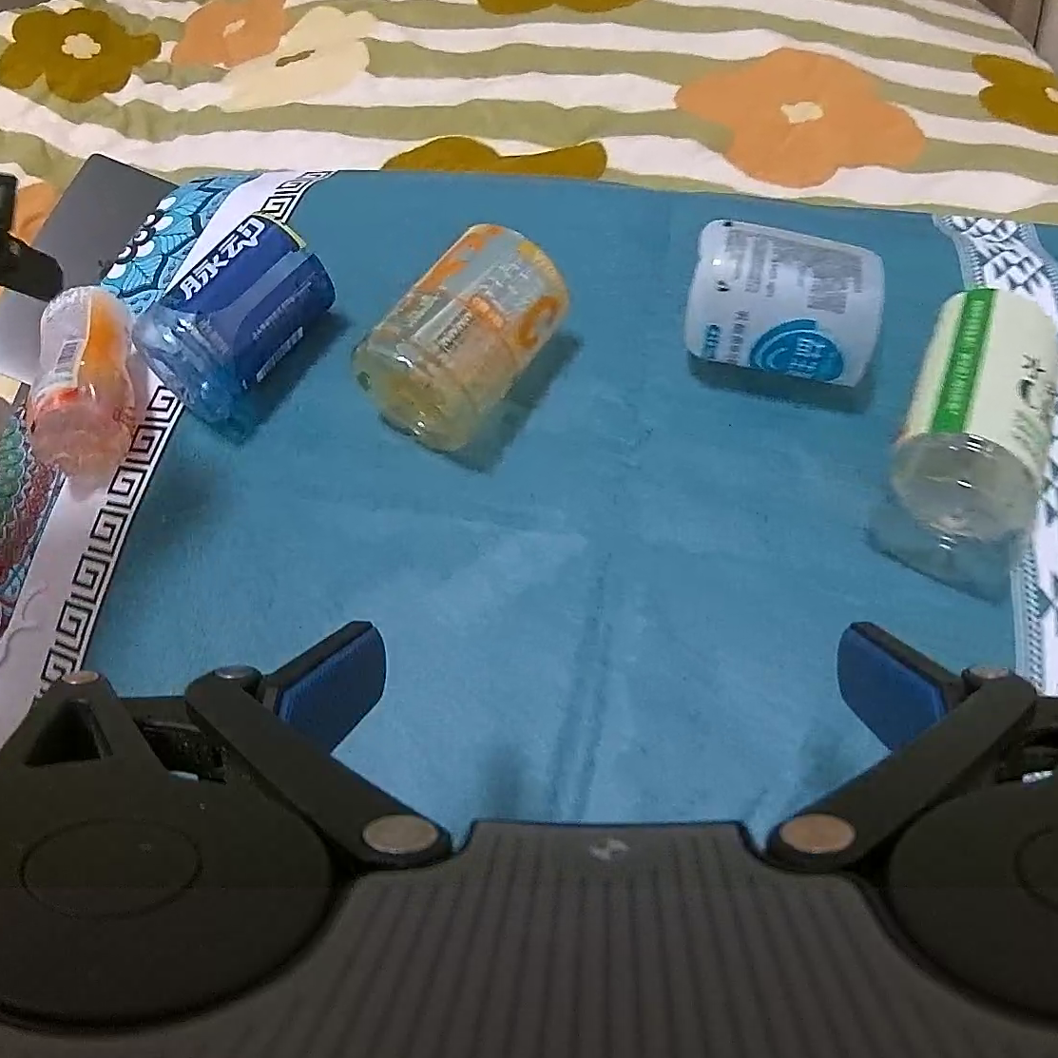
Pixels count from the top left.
If this image were rotated a full 360 degrees, on which side of the orange cup at pixel (81,372) would the blue cup at pixel (245,329) be, right or left?
right
If you cut the photo vertically between the yellow-orange cup at pixel (464,334) and the orange cup at pixel (81,372), would the orange cup at pixel (81,372) be on the right-hand piece?
no
Which piece, right or left, would the yellow-orange cup at pixel (464,334) land in if the picture were sliced top to bottom at a point between the yellow-orange cup at pixel (464,334) and the blue cup at pixel (245,329)?
right
